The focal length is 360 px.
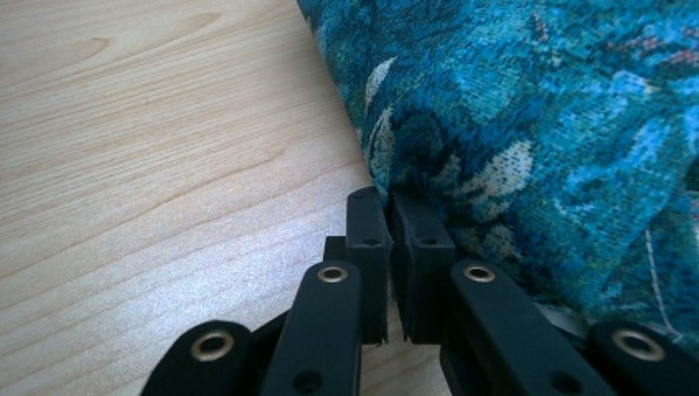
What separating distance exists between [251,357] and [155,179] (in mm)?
90

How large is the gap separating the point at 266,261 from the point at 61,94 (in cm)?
11.3

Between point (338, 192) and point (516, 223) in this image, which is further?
point (338, 192)

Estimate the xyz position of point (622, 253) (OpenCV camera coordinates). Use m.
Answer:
(0.060, 0.012, 0.078)

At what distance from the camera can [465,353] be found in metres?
0.07

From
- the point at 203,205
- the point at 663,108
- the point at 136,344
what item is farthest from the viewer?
the point at 203,205

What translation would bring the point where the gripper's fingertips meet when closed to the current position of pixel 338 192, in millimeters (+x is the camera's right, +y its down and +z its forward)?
(-14, -10, 10)

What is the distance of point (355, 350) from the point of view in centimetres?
5.2

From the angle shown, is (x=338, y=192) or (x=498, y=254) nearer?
(x=498, y=254)

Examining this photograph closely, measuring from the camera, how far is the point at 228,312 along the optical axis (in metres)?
0.10

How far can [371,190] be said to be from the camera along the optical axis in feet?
0.33

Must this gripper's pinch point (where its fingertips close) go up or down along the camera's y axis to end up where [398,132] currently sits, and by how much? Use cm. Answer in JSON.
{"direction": "up", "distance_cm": 2.3}

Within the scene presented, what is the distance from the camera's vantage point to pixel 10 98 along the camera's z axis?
5.49 inches

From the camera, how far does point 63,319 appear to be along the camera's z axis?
0.324ft

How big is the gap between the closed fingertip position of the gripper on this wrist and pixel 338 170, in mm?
26

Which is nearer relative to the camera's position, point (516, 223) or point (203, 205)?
point (516, 223)

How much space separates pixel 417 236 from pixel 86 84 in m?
0.15

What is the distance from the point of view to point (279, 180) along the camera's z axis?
125 millimetres

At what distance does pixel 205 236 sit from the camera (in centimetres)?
11.3

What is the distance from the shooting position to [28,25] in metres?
0.16

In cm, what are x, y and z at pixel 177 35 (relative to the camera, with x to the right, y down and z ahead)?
(-8.0, -7.5, 16.4)

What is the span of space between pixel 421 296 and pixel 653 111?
0.204 feet

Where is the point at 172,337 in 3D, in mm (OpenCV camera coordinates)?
(-49, 38, 97)

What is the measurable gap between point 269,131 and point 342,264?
0.264 ft

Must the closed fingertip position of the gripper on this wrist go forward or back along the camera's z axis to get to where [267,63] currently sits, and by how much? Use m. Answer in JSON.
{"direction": "forward", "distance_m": 0.043}

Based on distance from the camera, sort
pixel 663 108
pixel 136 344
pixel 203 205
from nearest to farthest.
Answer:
pixel 663 108 → pixel 136 344 → pixel 203 205

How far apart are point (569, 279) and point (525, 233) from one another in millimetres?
16
